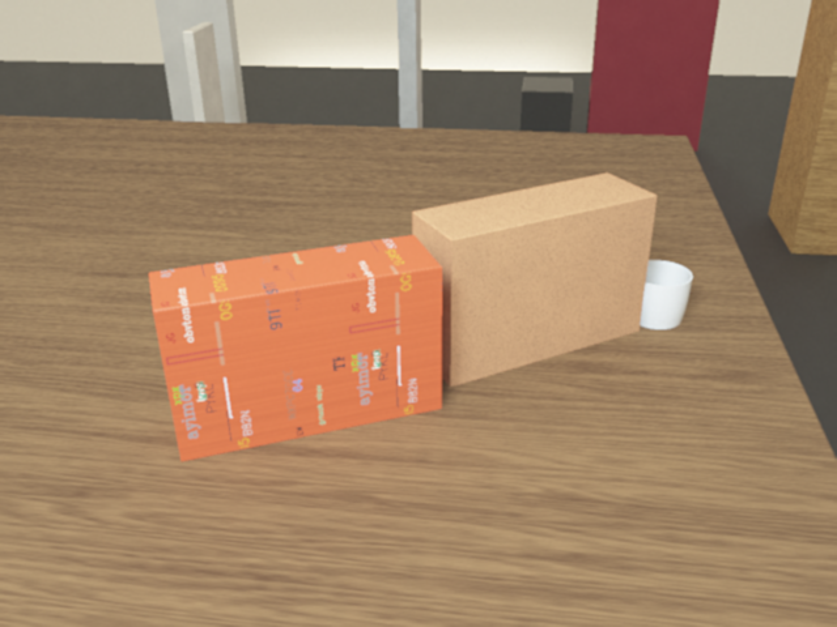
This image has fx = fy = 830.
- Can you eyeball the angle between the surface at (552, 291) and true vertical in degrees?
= 0
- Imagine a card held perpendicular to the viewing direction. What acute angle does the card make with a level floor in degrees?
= 62
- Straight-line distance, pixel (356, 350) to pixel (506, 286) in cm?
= 12
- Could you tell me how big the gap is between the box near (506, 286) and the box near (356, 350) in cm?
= 1
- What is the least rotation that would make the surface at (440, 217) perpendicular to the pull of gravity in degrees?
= 0
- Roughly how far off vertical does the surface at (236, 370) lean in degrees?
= 0
